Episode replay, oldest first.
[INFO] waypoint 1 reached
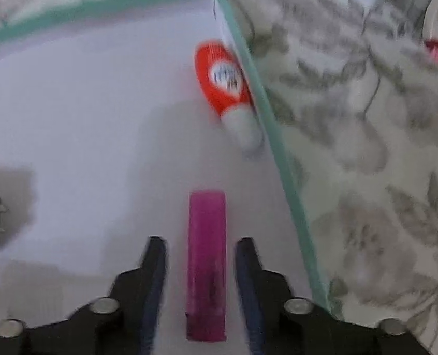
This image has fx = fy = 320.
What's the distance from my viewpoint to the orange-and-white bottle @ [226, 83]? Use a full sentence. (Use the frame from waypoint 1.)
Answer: The orange-and-white bottle @ [226, 83] lies at roughly 7.2 inches from the camera.
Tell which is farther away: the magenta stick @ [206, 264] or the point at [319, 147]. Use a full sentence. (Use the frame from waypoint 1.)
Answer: Of the magenta stick @ [206, 264] and the point at [319, 147], the one sitting further away is the point at [319, 147].
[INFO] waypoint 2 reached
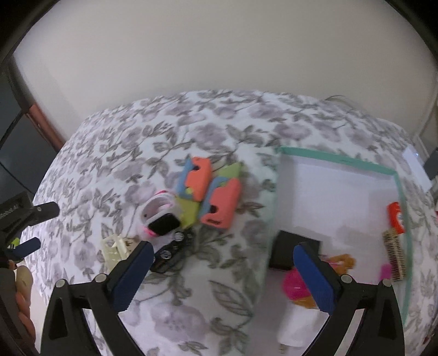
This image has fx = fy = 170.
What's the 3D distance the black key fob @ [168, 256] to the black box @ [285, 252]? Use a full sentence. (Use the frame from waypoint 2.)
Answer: The distance separating the black key fob @ [168, 256] and the black box @ [285, 252] is roughly 4.9 inches.
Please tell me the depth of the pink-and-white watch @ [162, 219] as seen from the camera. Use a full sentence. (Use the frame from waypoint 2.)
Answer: By my estimate, the pink-and-white watch @ [162, 219] is 7.1 inches from the camera.
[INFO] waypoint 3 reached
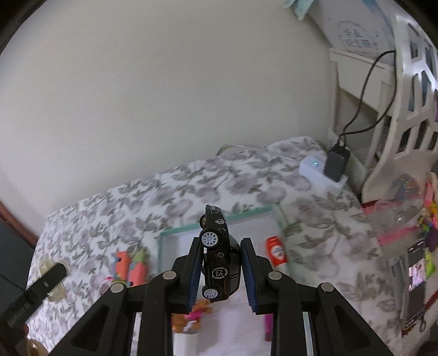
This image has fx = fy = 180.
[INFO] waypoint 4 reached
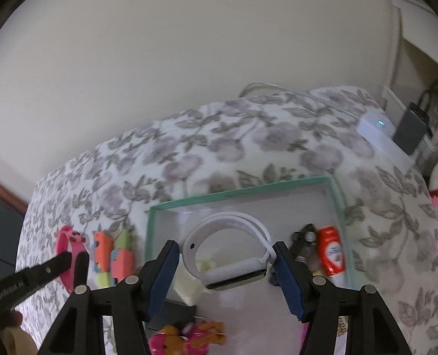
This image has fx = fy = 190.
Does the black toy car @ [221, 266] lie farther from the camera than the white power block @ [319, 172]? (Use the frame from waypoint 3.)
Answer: No
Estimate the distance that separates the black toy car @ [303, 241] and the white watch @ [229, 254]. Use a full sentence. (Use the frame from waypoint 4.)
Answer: distance from the black toy car @ [303, 241] to the white watch @ [229, 254] is roughly 3.4 inches
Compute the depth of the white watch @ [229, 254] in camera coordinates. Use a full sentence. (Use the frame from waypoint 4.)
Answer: The white watch @ [229, 254] has a depth from the camera of 7.9 inches.
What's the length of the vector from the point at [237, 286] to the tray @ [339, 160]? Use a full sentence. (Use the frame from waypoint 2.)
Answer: The 3D distance between the point at [237, 286] and the tray @ [339, 160] comes to 8.9 inches.
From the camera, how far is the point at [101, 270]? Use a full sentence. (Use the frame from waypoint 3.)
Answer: The distance from the camera to the point at [101, 270] is 12.5 inches.
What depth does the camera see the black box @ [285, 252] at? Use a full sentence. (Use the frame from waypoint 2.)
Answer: Measured from the camera, the black box @ [285, 252] is 6.0 inches away.
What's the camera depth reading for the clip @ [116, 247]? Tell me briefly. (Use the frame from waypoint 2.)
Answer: The clip @ [116, 247] sits 7.6 inches from the camera.
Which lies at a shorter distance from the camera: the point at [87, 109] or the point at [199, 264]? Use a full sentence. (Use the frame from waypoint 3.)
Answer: In the depth comparison of the point at [87, 109] and the point at [199, 264], the closer one is the point at [199, 264].
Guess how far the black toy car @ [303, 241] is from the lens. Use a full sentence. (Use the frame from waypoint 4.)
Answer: By my estimate, the black toy car @ [303, 241] is 6.3 inches from the camera.
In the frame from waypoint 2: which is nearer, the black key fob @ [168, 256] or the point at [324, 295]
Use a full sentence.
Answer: Looking at the black key fob @ [168, 256] and the point at [324, 295], what sits nearer the lens is the point at [324, 295].
